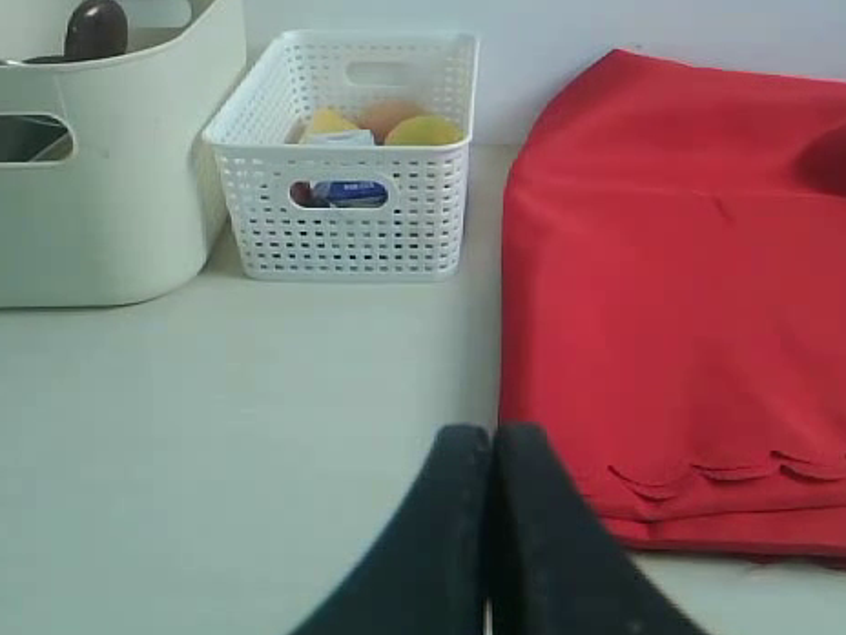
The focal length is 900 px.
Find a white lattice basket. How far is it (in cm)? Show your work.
Position in the image: (405, 239)
Endpoints: (215, 153), (466, 160)
Size in pixels = sqrt((466 - 215)^2 + (160 - 153)^2) = 251 px
True size ≈ 13.4 cm
Distance = focal length * true size / size in pixels = 900 * 13.4 / 251 = 48.0 cm
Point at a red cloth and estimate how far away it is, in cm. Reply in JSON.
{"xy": [786, 334], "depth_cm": 45.5}
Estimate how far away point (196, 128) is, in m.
0.49
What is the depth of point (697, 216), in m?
0.56
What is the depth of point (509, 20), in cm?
64.8
